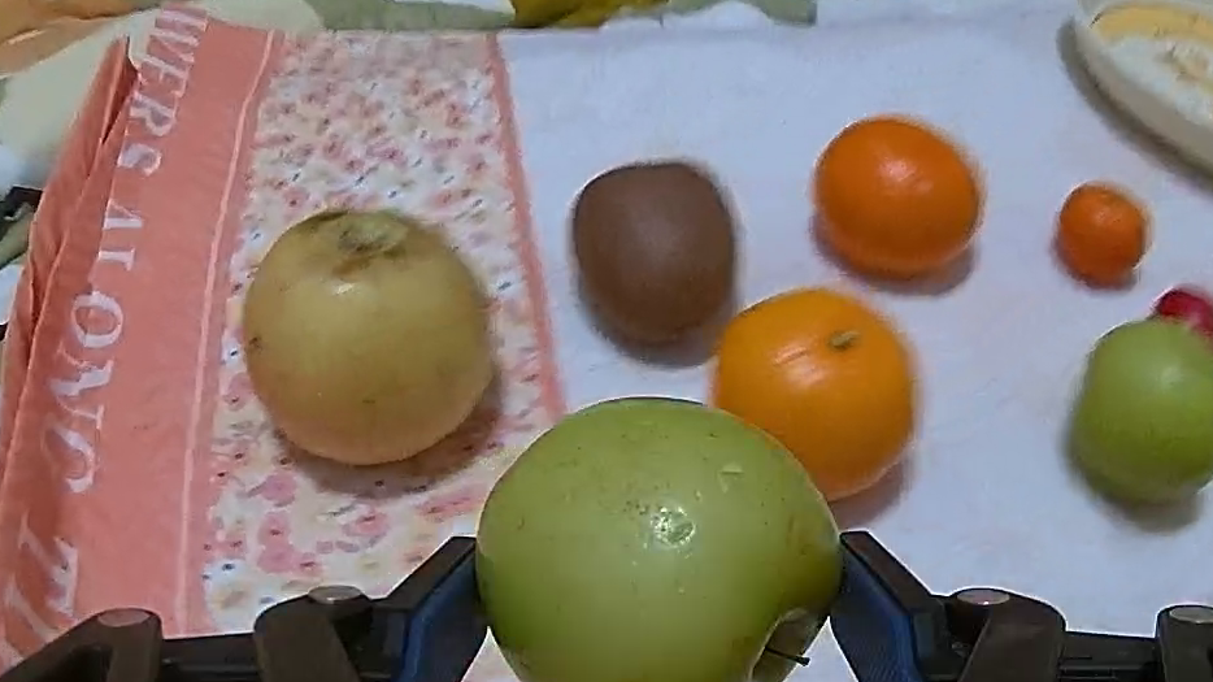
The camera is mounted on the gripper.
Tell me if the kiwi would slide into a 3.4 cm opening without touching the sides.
No
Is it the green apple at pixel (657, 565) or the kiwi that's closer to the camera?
The green apple
